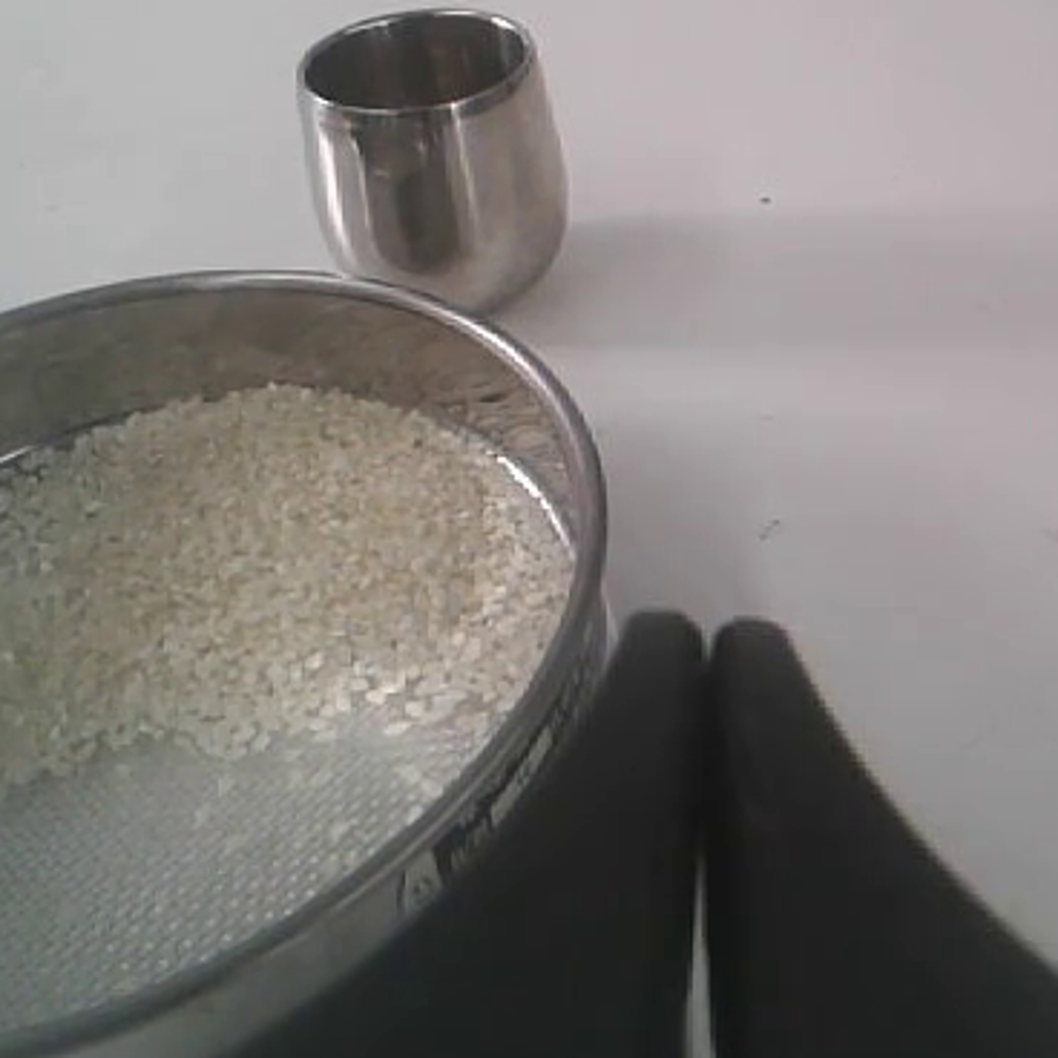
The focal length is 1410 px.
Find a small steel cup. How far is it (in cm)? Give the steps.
Pixel: (452, 142)
Edges: (311, 180), (558, 145)
Apparent size = sqrt((558 - 311)^2 + (180 - 145)^2) = 249 px
Physical size ≈ 7.2 cm
Depth = focal length * physical size / apparent size = 1410 * 7.2 / 249 = 40.8 cm
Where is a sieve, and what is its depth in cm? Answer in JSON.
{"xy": [73, 938], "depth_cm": 28.0}
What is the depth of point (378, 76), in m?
0.44
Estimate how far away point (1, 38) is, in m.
0.63
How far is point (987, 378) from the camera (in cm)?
40.1
